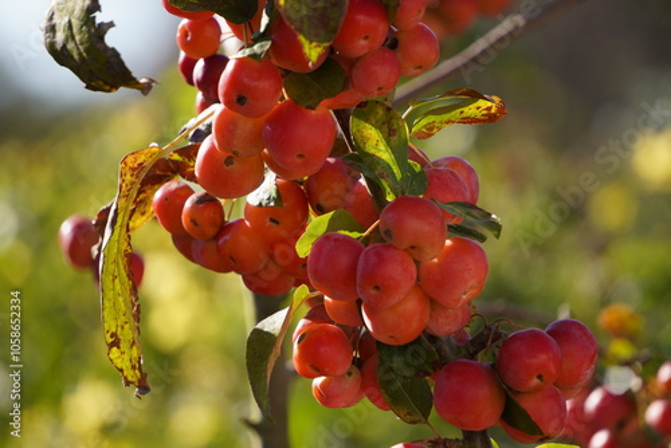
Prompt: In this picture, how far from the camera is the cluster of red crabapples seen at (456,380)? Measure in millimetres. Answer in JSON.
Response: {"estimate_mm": 423}

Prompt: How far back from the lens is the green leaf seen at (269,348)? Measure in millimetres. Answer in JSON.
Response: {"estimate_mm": 446}

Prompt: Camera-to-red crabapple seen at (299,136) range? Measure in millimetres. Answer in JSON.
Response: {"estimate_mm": 409}

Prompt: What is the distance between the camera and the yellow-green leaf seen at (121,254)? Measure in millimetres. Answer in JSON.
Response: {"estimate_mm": 449}

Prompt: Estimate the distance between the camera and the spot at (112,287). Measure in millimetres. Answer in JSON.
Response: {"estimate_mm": 448}

